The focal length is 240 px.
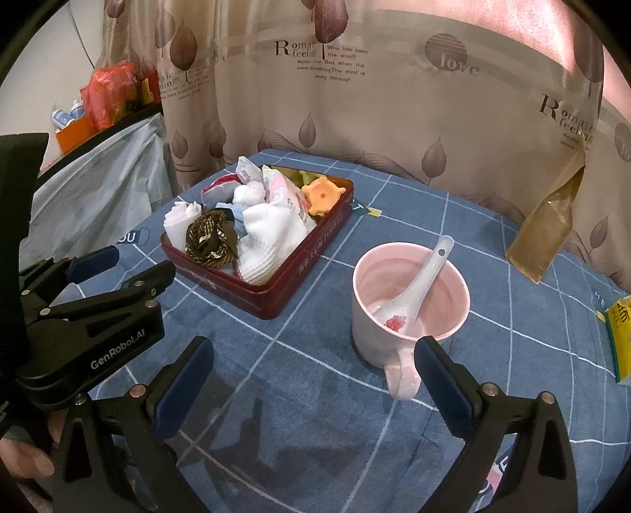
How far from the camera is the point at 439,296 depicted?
0.629 ft

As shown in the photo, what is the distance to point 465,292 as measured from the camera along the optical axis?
16.2cm

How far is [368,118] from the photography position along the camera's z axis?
404mm

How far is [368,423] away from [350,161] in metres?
0.489

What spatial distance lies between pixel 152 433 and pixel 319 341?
7.21 inches

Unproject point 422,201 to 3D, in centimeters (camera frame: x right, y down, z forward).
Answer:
(19.4, -11.7, 39.4)

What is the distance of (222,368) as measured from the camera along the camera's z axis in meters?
0.198

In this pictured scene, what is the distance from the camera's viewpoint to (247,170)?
12.76 inches

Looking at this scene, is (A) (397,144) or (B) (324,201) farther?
(A) (397,144)

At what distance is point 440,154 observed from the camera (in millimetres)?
390

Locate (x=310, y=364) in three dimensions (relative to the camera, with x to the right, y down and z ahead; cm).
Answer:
(-0.3, 8.6, 20.4)

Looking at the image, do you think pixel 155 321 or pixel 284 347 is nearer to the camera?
pixel 155 321

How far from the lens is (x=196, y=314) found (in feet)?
0.787

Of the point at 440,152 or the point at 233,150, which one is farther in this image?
the point at 233,150

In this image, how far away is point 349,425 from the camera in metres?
0.162

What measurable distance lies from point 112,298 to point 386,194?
1.373ft

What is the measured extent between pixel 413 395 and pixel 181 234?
0.856 ft

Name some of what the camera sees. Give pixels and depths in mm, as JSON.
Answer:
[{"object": "white spoon", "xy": [410, 304], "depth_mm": 201}]
